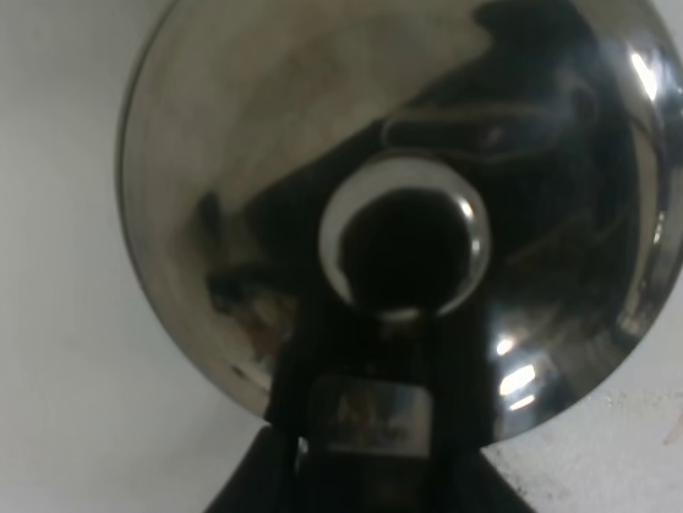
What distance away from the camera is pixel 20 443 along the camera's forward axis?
7.99 inches

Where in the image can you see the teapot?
[266, 123]

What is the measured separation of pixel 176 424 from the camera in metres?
0.199

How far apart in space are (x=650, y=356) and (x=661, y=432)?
0.022 meters

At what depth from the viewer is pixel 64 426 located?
0.201 metres

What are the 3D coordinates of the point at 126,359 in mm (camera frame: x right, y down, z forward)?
(-56, 27, 195)

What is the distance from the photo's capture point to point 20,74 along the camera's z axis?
18.2cm

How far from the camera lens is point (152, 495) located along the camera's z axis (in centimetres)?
20.4

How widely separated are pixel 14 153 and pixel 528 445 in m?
0.152

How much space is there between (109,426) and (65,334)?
28mm

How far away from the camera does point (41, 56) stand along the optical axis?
18.1 cm

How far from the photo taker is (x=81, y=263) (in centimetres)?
19.1

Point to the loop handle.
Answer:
(366, 423)

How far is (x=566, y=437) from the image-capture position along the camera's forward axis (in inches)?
7.78

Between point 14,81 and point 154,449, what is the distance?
0.330 ft

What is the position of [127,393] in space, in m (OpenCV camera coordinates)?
(-0.057, 0.036, 0.198)
